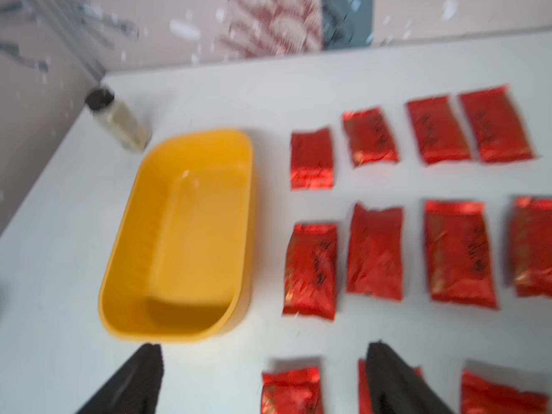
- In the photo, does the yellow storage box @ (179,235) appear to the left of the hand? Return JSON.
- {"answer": true}
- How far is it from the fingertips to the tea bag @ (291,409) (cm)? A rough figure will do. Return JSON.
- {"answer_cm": 20}
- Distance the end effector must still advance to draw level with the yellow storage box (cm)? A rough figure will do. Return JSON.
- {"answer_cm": 26}
